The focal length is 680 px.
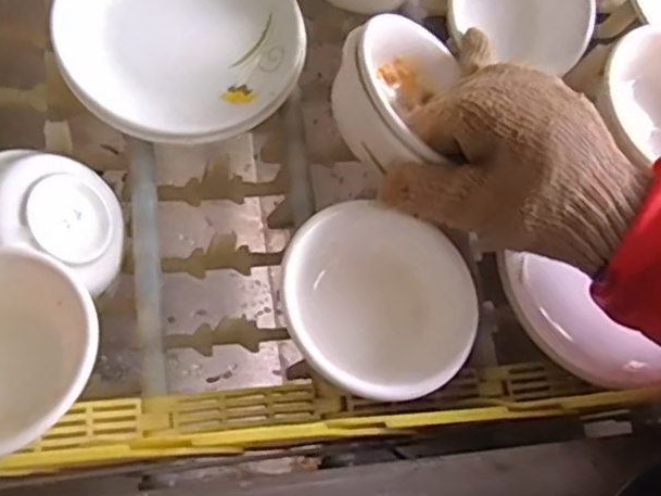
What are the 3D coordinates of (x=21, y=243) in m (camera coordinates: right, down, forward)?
(-0.171, -0.002, 0.358)

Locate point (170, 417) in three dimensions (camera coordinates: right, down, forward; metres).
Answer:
(-0.092, 0.096, 0.378)

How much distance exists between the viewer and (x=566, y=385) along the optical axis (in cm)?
43.6

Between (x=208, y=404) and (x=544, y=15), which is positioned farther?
(x=544, y=15)

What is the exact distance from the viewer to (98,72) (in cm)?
42.1

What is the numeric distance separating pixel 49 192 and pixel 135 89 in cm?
9.3

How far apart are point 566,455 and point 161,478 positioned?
0.785 feet

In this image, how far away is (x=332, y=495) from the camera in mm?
375

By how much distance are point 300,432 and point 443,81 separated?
25.3cm

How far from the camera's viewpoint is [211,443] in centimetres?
34.5

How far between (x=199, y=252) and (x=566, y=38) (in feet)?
1.03

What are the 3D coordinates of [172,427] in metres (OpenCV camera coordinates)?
(-0.091, 0.101, 0.377)

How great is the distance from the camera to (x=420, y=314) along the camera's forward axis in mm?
411

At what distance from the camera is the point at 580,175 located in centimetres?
37.2

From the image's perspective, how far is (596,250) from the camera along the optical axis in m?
0.38

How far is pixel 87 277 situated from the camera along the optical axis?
380 millimetres

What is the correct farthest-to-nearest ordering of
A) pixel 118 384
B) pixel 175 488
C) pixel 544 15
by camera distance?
pixel 544 15, pixel 118 384, pixel 175 488

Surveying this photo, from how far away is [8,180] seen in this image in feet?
1.21

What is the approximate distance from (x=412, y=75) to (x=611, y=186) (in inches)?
5.95

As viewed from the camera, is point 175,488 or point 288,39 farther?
point 288,39

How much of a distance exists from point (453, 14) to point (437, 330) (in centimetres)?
22.3

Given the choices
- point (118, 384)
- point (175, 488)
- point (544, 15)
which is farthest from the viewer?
point (544, 15)
